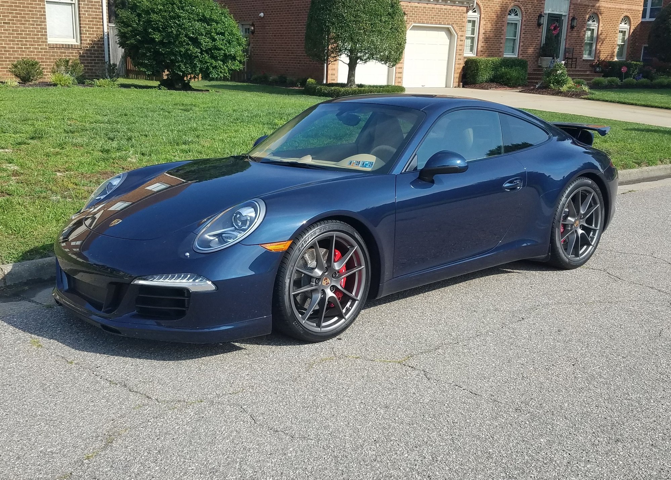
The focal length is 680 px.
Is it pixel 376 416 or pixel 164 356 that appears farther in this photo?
pixel 164 356

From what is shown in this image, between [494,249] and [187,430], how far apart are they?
2.76m

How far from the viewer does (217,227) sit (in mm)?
3736

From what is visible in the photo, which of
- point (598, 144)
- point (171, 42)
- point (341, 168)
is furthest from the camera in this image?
point (171, 42)

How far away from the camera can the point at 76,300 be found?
3.83 m

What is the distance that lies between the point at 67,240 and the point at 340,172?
173 centimetres

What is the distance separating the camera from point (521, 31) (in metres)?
29.8

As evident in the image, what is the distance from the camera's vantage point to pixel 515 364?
382cm

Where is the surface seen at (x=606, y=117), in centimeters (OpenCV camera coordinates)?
(679, -307, 1705)

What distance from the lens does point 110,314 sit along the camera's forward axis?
3633 mm

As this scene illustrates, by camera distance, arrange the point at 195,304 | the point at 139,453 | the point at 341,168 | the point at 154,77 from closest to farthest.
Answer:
the point at 139,453 → the point at 195,304 → the point at 341,168 → the point at 154,77

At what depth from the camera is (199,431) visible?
3.02 m

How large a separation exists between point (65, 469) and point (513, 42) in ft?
99.5

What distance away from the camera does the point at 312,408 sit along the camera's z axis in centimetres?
325

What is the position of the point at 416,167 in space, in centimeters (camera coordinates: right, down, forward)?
(54, -48, 448)

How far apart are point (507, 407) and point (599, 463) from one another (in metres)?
0.55

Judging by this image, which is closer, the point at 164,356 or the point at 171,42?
the point at 164,356

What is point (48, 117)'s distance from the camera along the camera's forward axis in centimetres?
1032

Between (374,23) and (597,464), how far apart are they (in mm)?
18839

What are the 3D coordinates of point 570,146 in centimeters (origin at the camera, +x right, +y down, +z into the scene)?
(195, -77, 563)

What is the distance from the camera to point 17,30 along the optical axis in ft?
60.4

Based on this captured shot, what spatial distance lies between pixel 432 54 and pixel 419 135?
23462mm

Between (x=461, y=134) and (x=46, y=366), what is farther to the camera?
(x=461, y=134)
